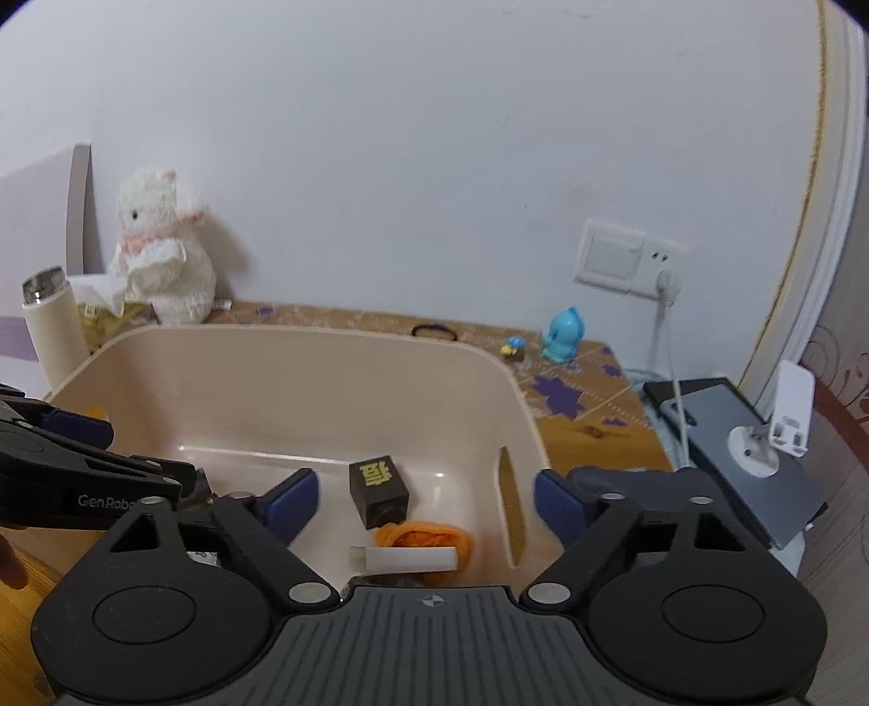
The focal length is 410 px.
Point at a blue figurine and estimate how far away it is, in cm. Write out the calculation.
Position in the image: (565, 334)
Opposite edges: (549, 326), (578, 344)
Size in pixels = √((578 - 549)² + (344 - 326)²) = 34 px
Real size ≈ 4.3 cm
Depth = focal length · real size / size in pixels = 410 · 4.3 / 34 = 51.9 cm
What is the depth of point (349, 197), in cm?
48.1
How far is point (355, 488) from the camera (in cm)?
28.0
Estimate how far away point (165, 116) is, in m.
0.395
